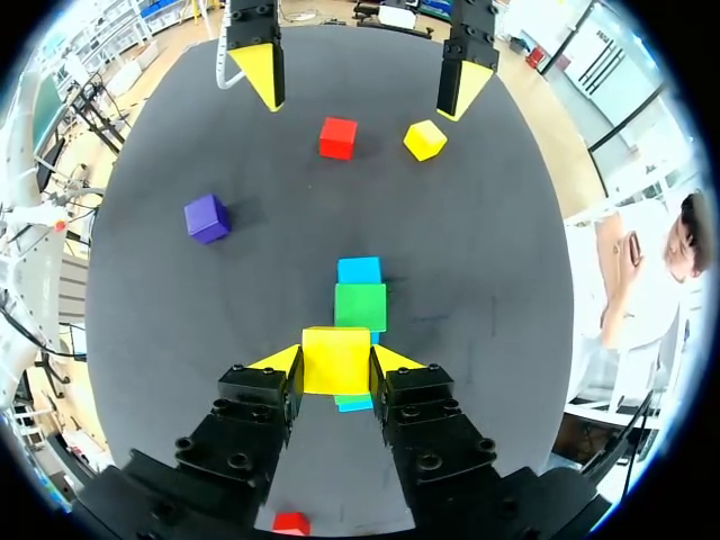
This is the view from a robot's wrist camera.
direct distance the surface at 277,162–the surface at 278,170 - 10 mm
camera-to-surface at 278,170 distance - 217 mm
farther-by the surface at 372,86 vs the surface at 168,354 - 85 mm
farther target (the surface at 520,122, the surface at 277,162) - the surface at 520,122
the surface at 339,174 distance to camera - 221 mm
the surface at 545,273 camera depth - 223 mm
